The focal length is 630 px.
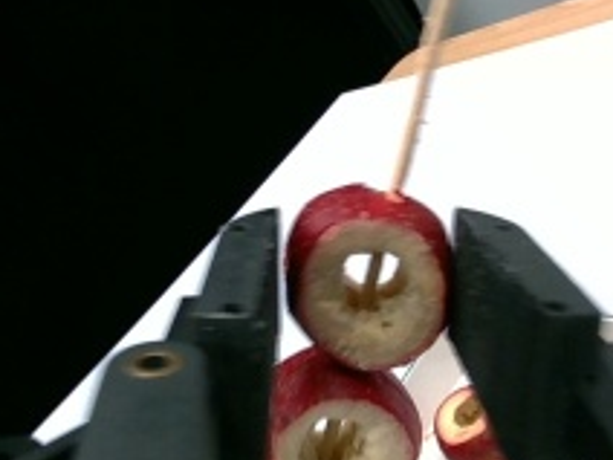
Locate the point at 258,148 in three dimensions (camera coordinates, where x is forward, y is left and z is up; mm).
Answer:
(1564, 118, 202)

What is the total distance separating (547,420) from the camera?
7.3cm

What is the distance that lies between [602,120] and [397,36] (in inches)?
53.76

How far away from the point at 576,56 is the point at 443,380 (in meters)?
0.246

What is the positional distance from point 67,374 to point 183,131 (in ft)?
1.925

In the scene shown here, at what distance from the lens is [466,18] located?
178.5cm

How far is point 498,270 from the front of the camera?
0.265 feet

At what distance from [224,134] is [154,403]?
1.484 metres

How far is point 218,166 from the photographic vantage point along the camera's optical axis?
1504mm

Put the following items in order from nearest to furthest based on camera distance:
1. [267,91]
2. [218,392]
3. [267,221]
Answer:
[218,392] → [267,221] → [267,91]

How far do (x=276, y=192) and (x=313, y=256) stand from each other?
18.54 inches

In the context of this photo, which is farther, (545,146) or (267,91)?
(267,91)

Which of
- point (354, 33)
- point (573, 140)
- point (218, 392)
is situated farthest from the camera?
point (354, 33)

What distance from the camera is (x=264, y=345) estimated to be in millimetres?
73

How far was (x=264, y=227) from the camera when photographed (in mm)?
100

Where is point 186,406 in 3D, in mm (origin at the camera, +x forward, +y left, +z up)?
(61, 12, -17)

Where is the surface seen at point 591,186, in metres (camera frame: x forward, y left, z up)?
(0.288, -0.131, 0.020)

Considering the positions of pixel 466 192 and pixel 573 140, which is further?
pixel 466 192

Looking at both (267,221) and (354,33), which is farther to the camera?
(354,33)

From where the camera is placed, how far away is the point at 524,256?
8.4 centimetres

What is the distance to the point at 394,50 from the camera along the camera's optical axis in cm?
165.0

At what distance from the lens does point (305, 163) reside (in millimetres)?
563

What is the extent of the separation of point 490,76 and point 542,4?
53.68 inches
